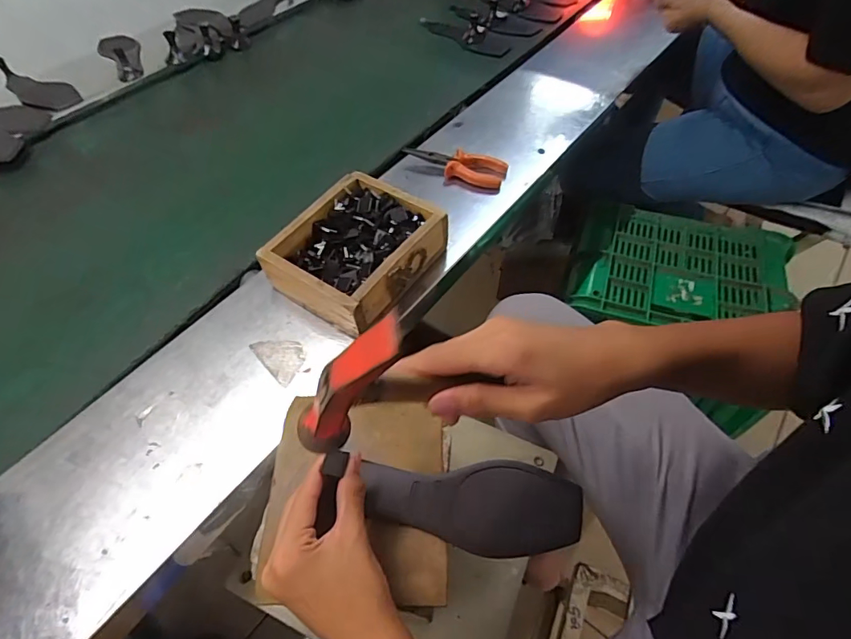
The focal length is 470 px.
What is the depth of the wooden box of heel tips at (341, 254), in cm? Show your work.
Edges: (296, 303), (419, 199)
True span ≈ 19.8 cm
Apparent span = sqrt((419 - 296)^2 + (303 - 199)^2) = 161 px
Depth = focal length * true span / apparent span = 470 * 19.8 / 161 = 57.8 cm
